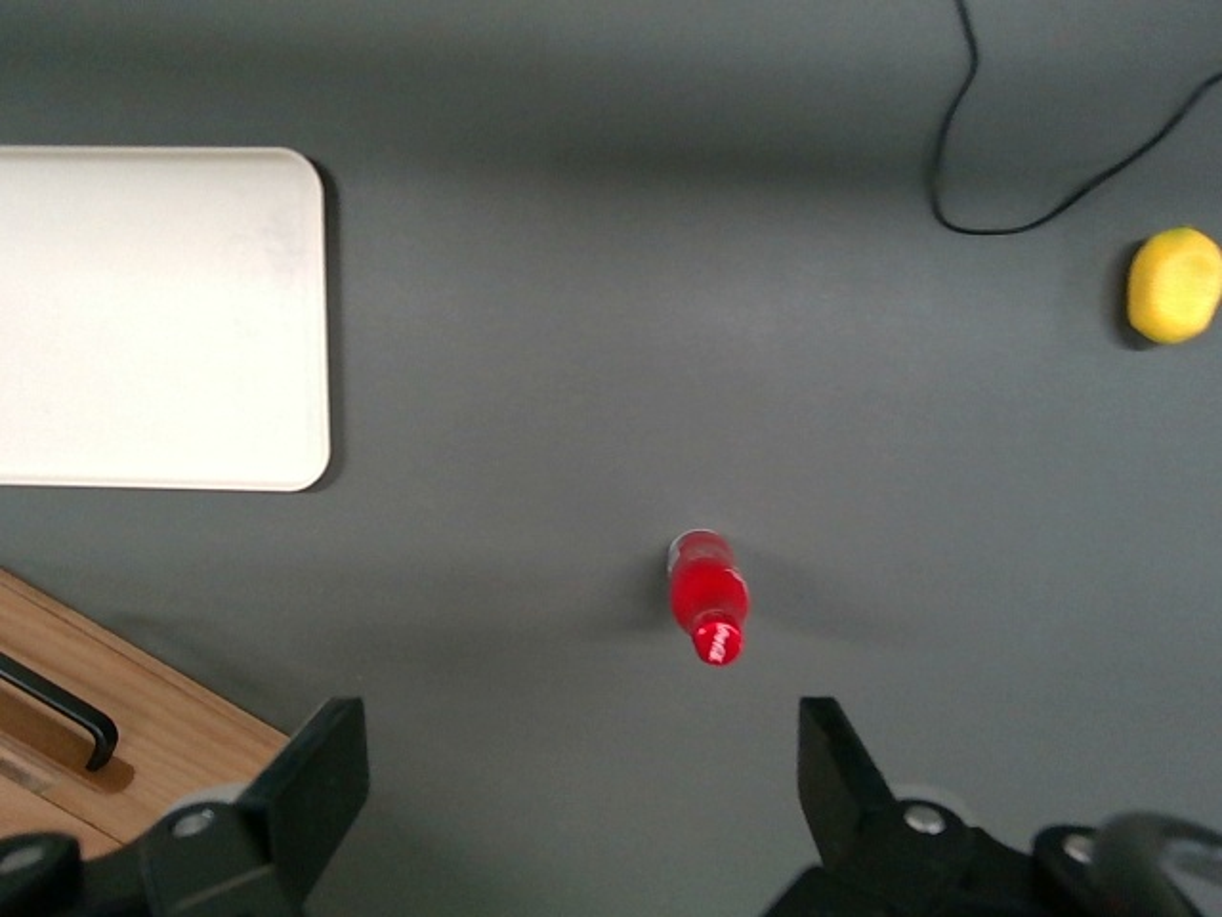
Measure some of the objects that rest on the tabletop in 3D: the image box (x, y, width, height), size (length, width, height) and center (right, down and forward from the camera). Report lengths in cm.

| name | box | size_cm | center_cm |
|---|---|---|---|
| red bottle | [668, 529, 82, 136] | [4.7, 4.1, 18.9] | [6.4, 8.3, 50.4] |

